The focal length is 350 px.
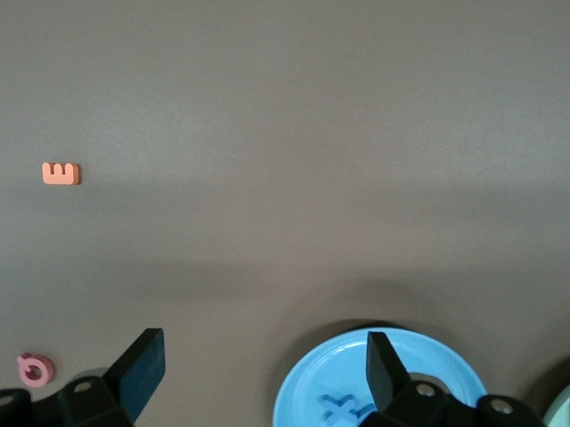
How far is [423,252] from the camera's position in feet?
1.033

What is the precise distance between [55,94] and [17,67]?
0.043m

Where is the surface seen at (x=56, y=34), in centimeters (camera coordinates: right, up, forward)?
(-21.2, 16.8, 31.4)

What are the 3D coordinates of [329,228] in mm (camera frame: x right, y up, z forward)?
(38, -10, 319)

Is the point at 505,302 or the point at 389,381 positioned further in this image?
the point at 505,302

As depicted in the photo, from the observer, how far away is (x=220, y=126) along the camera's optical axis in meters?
0.314

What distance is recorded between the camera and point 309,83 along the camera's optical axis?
11.91 inches

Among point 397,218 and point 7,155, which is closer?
point 397,218

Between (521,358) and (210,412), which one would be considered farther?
(210,412)

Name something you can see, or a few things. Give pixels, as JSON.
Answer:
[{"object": "pink ring-shaped letter", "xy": [36, 369]}]

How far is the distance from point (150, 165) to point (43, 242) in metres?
0.139

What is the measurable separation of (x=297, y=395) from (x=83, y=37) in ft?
1.278

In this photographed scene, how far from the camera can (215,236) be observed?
329 millimetres

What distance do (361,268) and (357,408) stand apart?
0.464ft

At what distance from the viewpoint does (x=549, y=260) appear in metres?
0.307

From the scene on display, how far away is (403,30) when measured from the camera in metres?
0.290

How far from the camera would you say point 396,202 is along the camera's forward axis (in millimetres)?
311

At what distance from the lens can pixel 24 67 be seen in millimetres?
321
